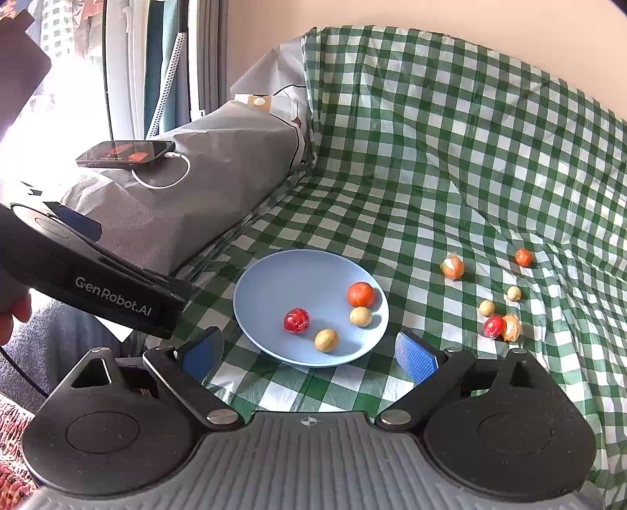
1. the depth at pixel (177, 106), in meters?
0.779
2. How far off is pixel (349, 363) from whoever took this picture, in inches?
12.9
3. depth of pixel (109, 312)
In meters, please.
0.092
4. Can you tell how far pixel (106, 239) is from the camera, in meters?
0.265
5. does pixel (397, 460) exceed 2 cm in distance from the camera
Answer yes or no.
yes
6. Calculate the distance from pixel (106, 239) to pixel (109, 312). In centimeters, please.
23.1
